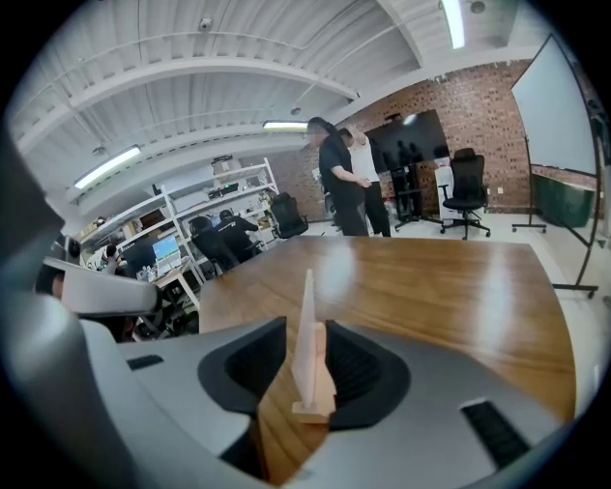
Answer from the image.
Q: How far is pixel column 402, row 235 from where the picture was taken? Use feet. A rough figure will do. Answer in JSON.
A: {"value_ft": 6}
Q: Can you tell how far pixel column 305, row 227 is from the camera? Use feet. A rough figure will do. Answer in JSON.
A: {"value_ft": 8}
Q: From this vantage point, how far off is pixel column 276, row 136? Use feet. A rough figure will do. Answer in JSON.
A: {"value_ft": 11}
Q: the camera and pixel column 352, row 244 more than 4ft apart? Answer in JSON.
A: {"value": false}
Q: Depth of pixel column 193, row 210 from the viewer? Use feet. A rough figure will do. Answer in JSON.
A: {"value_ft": 7}
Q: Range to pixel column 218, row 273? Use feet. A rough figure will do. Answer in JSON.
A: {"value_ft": 5}
